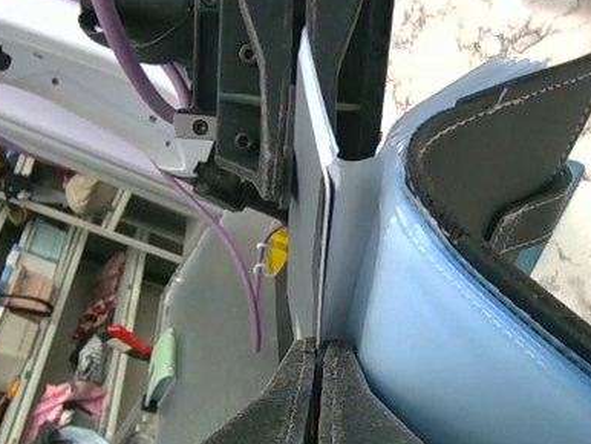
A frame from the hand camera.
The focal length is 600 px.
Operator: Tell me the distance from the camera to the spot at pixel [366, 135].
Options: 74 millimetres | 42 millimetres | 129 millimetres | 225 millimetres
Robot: 225 millimetres
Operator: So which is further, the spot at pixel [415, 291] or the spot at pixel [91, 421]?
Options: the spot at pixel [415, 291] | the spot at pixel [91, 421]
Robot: the spot at pixel [91, 421]
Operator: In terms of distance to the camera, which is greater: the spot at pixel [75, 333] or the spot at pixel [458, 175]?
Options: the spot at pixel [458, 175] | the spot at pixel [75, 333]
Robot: the spot at pixel [75, 333]
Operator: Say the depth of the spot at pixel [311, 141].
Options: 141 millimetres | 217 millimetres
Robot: 141 millimetres
